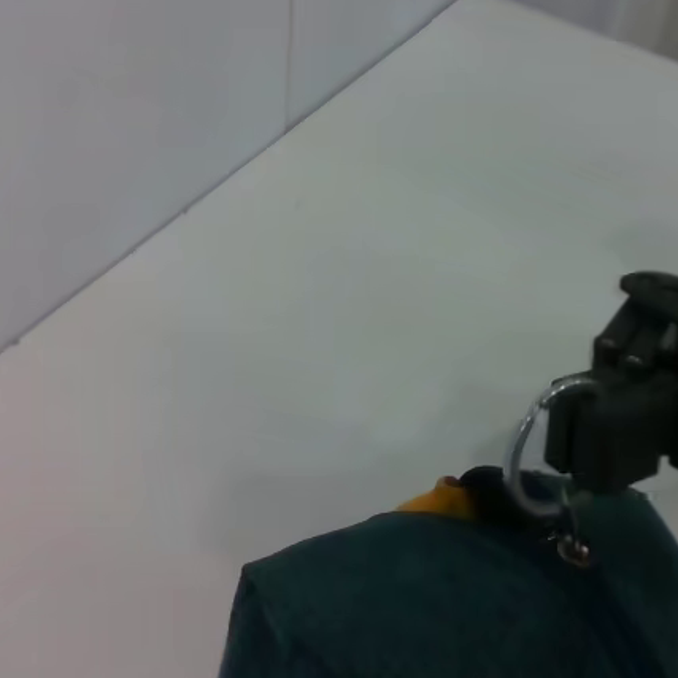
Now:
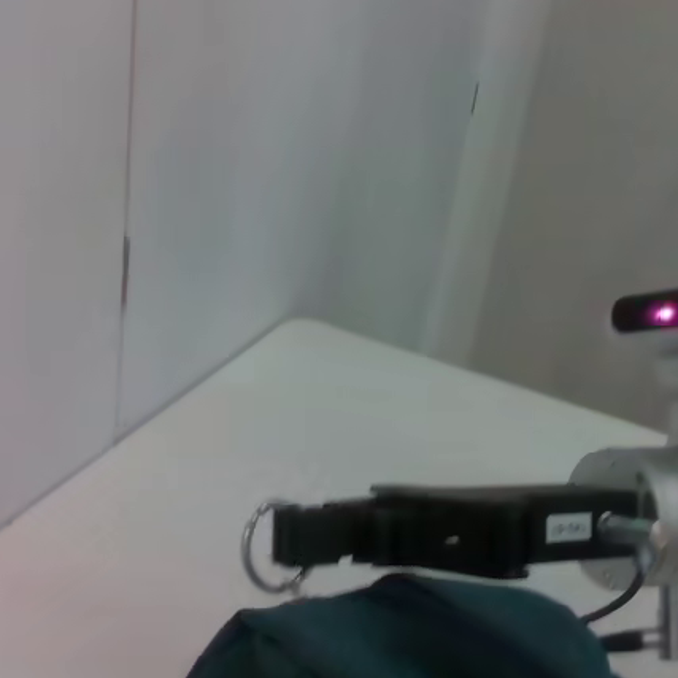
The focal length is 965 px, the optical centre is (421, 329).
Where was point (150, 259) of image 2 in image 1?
out of view
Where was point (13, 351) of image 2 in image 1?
[178, 27]
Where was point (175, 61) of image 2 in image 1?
out of view
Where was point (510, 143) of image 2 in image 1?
out of view
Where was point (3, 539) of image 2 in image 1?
[180, 226]
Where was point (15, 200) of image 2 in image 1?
out of view
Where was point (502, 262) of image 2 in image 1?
out of view
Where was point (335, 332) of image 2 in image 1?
[520, 12]
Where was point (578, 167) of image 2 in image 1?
out of view
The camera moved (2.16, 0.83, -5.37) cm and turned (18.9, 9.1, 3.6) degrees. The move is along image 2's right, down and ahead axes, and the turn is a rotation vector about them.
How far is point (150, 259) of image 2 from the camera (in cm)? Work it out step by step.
Same point in image 1: out of view, so can't triangulate
Estimated depth ≈ 62.7 cm
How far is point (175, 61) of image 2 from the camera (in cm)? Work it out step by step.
Same point in image 1: out of view, so can't triangulate
Estimated depth ≈ 58.0 cm
